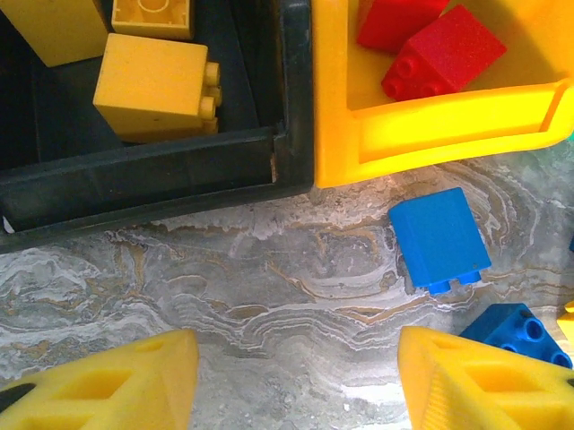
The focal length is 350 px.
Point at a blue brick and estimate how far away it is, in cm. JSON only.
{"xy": [441, 245], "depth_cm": 15.2}
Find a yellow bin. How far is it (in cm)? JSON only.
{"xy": [517, 107], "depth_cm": 14.3}
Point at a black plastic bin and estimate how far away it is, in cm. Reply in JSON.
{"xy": [73, 181], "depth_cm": 11.3}
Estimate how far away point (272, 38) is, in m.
0.113
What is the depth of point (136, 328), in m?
0.142
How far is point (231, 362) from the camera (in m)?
0.144
